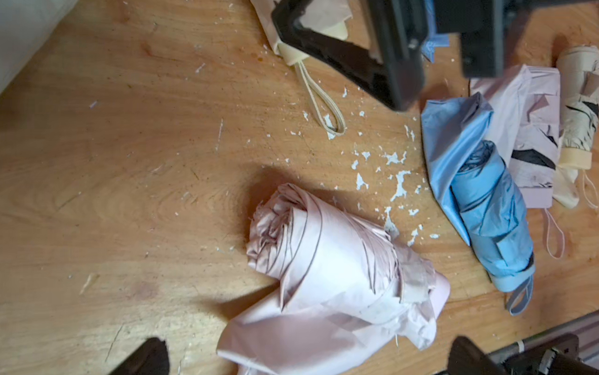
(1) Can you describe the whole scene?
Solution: A pale pink rolled bundle of fabric lies near the bottom middle of a scuffed wooden surface, with blue, pink and cream bundles on the right and another pale one at the top. Small white flakes are scattered on the wood between them. Part of a dark gripper reaches in from the top, and something pale and blurry fills the top left corner.
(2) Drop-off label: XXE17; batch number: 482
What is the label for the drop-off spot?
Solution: The drop-off label is XXE17.
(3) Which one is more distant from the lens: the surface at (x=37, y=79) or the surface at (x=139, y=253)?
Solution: the surface at (x=139, y=253)
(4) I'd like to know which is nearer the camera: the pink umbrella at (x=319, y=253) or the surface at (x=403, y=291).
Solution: the pink umbrella at (x=319, y=253)
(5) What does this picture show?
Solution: It shows several rolled-up fabric items that look like folded umbrellas lying on a wooden surface, with part of a dark gripper at the top.
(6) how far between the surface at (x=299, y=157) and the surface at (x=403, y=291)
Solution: 12.3 cm
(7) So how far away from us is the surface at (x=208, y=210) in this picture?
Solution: 21.8 cm
